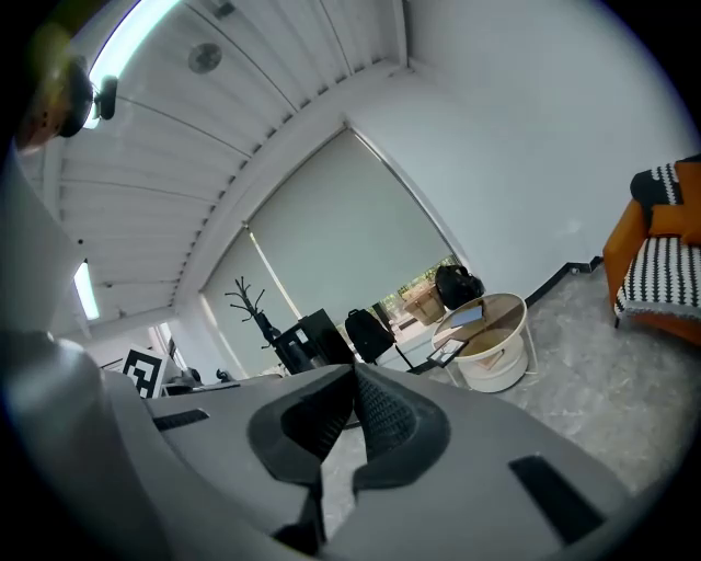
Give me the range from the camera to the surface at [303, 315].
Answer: roughly 1.948 metres
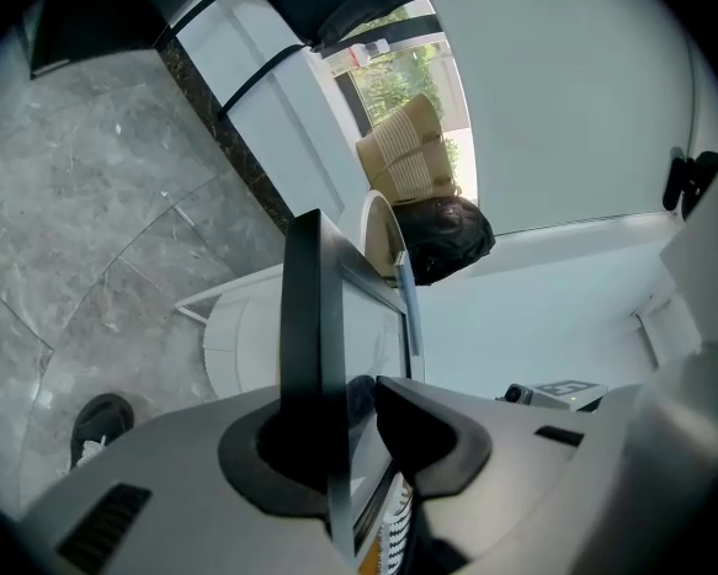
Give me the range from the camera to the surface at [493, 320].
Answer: roughly 0.948 metres
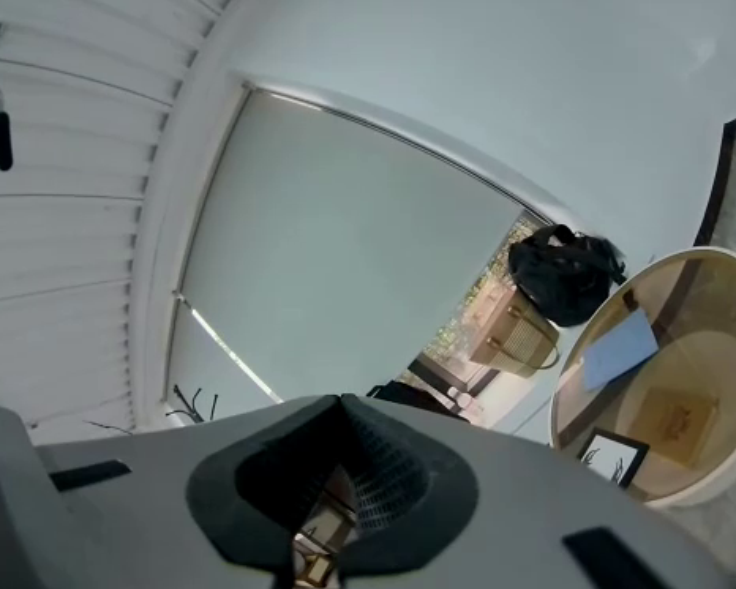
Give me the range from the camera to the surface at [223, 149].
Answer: roughly 1.364 metres
